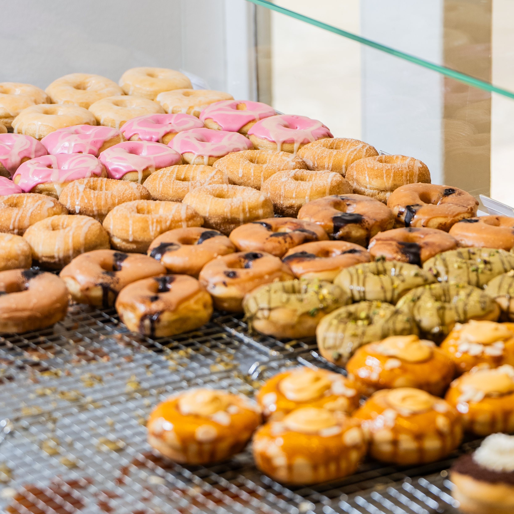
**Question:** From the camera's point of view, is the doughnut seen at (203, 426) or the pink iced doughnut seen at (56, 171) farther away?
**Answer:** The pink iced doughnut is further away.

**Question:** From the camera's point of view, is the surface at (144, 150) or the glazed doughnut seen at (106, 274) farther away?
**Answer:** The surface at (144, 150) is further away.

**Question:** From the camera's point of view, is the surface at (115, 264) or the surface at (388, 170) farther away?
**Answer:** The surface at (388, 170) is further away.

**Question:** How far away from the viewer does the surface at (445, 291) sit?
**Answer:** It's 0.946 metres away.

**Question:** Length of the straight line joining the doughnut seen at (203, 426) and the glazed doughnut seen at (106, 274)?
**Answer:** My estimate is 0.240 metres.

